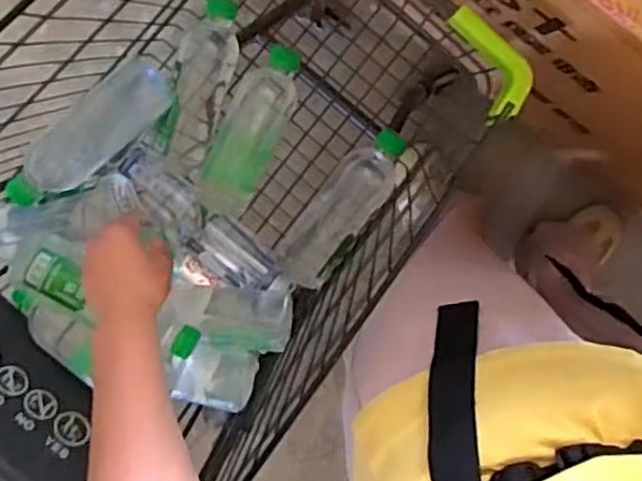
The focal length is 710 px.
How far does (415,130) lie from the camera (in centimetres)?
79.6

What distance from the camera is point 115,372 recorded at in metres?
0.499

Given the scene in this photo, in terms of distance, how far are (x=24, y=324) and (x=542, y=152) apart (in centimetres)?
84.9

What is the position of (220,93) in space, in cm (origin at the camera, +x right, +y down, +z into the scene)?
(-10.9, -16.3, 77.9)

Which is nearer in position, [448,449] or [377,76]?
[448,449]

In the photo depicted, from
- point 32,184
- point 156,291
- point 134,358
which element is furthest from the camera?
point 32,184

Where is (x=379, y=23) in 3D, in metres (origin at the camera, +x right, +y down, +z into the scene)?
(0.063, -0.237, 0.754)

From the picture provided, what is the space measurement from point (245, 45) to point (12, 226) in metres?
0.331

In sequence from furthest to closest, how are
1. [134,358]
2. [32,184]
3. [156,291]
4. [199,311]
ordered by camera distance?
[199,311] > [32,184] > [156,291] > [134,358]

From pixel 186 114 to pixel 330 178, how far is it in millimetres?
180

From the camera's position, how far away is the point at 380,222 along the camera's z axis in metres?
0.802

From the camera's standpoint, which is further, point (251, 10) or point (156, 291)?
point (251, 10)

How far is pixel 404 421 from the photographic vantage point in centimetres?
47.6

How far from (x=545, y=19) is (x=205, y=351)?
1.746 feet

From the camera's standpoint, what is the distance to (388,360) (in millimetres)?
550

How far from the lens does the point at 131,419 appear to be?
0.471 m

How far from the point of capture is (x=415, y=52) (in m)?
0.757

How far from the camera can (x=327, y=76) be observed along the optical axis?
2.605 ft

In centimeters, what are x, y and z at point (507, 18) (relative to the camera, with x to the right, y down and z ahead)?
(16.6, -19.8, 61.6)

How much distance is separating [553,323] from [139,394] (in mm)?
304

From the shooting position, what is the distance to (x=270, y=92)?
0.781m

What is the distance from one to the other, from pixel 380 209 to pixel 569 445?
41.7 cm

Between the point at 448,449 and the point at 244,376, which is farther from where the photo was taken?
the point at 244,376
